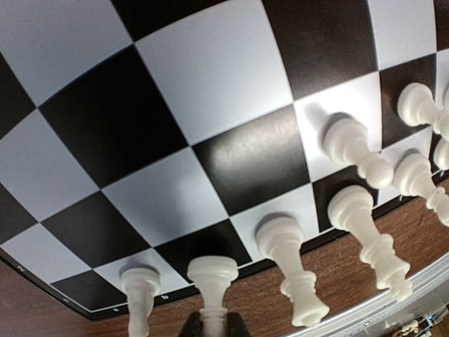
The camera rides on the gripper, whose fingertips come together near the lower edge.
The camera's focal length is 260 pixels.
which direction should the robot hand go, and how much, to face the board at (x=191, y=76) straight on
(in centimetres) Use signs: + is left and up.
0.6, 8.8
